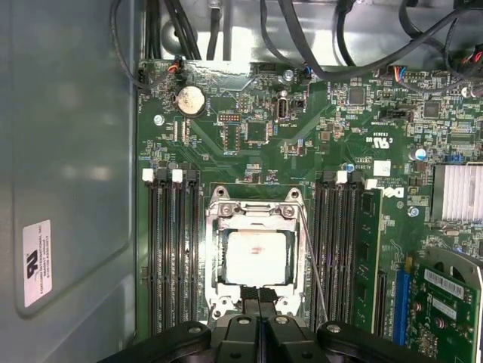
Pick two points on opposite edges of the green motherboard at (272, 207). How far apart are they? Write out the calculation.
Real span ~ 25.7 cm
Edge pixels: (137, 201), (477, 218)
Span in the image = sqrt((477 - 137)**2 + (218 - 201)**2) = 340 px
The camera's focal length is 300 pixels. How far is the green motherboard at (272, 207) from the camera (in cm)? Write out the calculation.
Distance = focal length * real span / span in the image = 300 * 25.7 / 340 = 22.7 cm
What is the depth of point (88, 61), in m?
0.15
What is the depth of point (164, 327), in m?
0.23
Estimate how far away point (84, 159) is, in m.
0.15
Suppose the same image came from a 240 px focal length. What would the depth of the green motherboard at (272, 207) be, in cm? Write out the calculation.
Distance = focal length * real span / span in the image = 240 * 25.7 / 340 = 18.1 cm
